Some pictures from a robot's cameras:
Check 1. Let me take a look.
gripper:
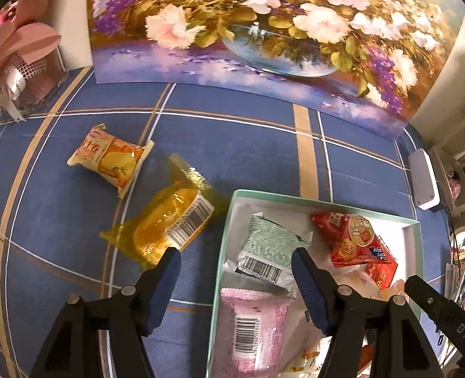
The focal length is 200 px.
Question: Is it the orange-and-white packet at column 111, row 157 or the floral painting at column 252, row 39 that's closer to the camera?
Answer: the orange-and-white packet

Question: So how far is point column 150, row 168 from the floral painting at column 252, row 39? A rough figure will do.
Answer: 217 millimeters

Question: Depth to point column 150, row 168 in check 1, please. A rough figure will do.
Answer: 217 millimeters

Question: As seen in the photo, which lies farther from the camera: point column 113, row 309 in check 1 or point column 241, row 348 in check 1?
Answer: point column 241, row 348 in check 1

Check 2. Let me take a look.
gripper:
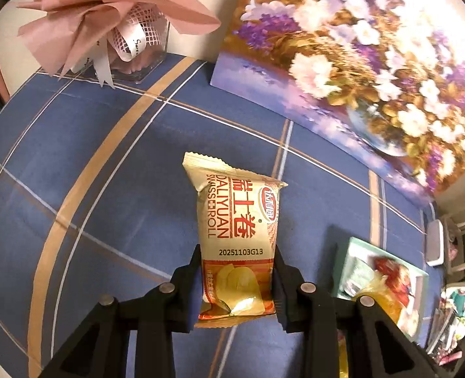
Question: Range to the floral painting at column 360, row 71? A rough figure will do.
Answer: 223 millimeters

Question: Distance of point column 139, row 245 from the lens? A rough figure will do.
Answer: 194 millimeters

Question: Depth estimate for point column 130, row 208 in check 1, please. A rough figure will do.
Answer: 195 millimeters

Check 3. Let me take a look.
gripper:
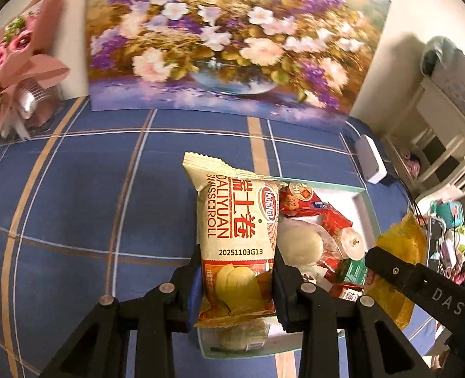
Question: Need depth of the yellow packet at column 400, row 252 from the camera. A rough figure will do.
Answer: 105 millimeters

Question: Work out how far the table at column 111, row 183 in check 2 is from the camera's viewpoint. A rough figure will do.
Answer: 213 millimeters

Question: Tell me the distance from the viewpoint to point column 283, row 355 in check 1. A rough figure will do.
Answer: 145 millimeters

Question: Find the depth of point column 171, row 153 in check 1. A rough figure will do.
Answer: 229 millimeters

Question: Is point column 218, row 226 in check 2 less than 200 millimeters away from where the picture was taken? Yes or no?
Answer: yes

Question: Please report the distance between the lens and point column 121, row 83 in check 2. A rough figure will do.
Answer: 283 millimeters

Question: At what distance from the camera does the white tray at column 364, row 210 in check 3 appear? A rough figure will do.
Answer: 313 millimeters

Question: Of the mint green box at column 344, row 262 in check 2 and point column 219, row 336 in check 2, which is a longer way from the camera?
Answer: the mint green box at column 344, row 262 in check 2

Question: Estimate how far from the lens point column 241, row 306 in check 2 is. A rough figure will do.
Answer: 89 millimeters

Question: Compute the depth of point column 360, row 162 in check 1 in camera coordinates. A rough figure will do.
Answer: 266 millimeters

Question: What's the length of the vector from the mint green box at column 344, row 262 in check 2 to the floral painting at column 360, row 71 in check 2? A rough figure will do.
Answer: 279 millimeters

